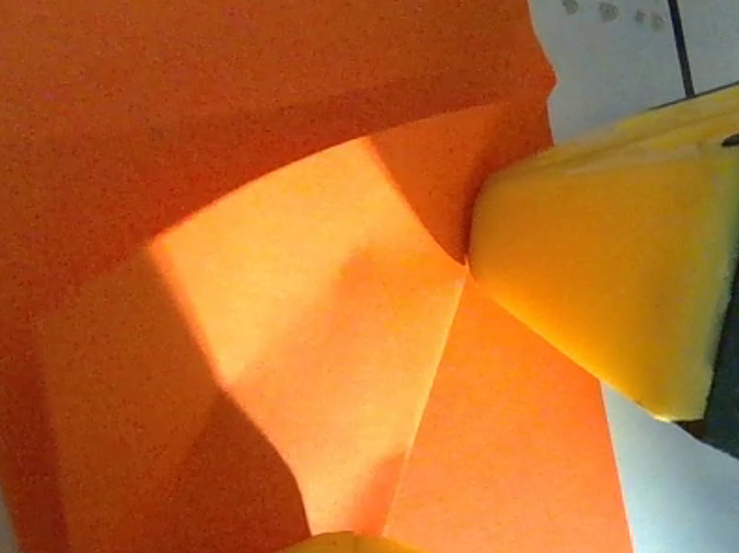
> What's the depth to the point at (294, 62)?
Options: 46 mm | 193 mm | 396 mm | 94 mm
94 mm
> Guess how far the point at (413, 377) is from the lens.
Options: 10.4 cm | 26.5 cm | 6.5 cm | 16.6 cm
10.4 cm
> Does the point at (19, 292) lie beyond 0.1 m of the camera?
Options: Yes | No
No
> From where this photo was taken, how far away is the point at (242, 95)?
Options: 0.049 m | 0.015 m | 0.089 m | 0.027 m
0.089 m
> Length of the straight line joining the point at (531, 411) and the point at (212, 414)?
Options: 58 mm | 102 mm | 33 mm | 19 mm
58 mm
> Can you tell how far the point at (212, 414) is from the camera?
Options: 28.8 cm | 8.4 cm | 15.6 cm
8.4 cm
